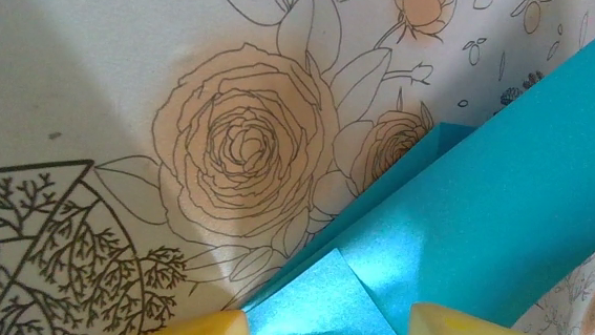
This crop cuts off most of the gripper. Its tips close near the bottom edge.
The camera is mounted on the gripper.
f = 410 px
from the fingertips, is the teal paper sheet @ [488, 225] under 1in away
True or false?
False.
